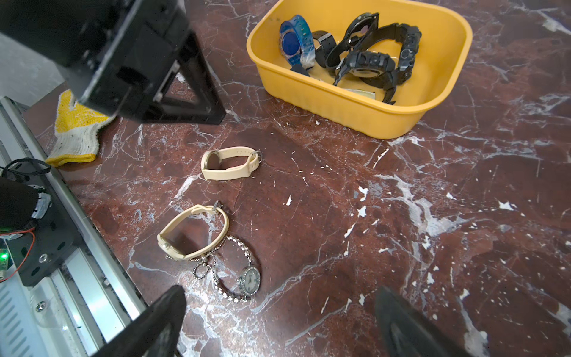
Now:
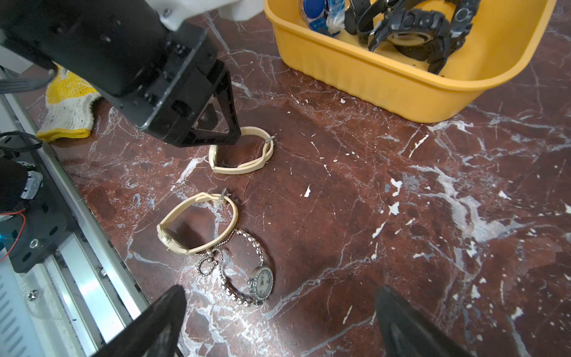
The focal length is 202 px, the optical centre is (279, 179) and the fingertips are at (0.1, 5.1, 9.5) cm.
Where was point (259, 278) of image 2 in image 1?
[247, 276]
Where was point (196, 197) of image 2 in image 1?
[192, 209]
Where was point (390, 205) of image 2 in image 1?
[359, 208]
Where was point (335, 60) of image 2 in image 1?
[307, 91]
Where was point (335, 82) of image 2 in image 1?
[309, 108]
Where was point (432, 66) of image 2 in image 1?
[387, 93]
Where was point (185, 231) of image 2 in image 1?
[182, 240]
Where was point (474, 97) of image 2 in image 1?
[419, 118]
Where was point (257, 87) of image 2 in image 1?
[244, 112]
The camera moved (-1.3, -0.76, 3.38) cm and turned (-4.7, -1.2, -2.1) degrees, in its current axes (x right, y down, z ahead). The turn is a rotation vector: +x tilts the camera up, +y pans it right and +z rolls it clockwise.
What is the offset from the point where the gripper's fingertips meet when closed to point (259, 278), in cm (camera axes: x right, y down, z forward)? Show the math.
In image 1: (247, 276)
Lens distortion: small
Without the rotation = (247, 276) rotated by (4.7, 1.2, 2.1) degrees = (249, 255)
Shift in y = 255 - 278 = -23 px
Pixels from centre = 255 - 179 = 76 px
Depth = (focal length × move down - pixels from centre × move ahead) / shift = (202 × (-0.76) - 76 × 3.38) / (-23) = (-153.52 - 256.88) / (-23) = -410.4 / (-23) = 17.8 cm
Right of the camera ≈ -1.8 cm
Down from the camera ≈ 8.1 cm
Offset = (right, down, depth) - fingertips = (-1.8, 8.1, 17.8) - (0.1, 5.1, 9.5) = (-1.9, 3.0, 8.3) cm
Between the fingers? no
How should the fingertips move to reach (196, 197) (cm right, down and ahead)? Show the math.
In image 1: (192, 209)
Lens distortion: small
Without the rotation = (192, 209) rotated by (4.7, 1.2, 2.1) degrees = (197, 189)
Shift in y = 189 - 197 = -8 px, too small to triangulate
Depth ≈ 21.0 cm
Right of the camera ≈ -8.6 cm
Down from the camera ≈ 1.7 cm
Offset = (right, down, depth) - fingertips = (-8.6, 1.7, 21.0) - (0.1, 5.1, 9.5) = (-8.7, -3.4, 11.5) cm
Between the fingers? no
